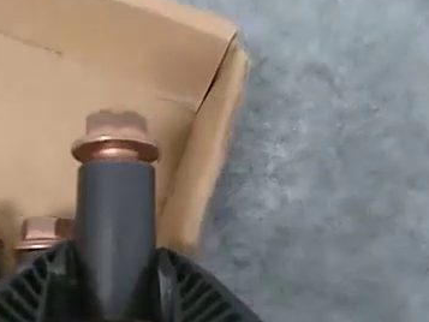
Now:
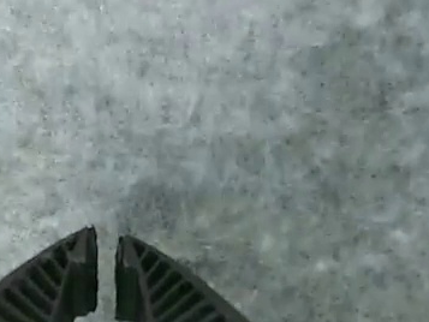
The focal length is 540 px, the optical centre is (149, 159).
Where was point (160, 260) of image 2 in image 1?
on the gripper
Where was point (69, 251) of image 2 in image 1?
on the gripper
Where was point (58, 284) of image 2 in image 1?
on the gripper
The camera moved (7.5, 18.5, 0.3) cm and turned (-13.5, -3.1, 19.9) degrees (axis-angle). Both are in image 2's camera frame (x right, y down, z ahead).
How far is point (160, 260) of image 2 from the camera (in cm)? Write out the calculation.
In image 1: it moves with the camera, so can't triangulate
Depth by eye ~ 11.7 cm
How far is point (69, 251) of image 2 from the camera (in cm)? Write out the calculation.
In image 1: it moves with the camera, so can't triangulate
Depth by eye ~ 12.1 cm
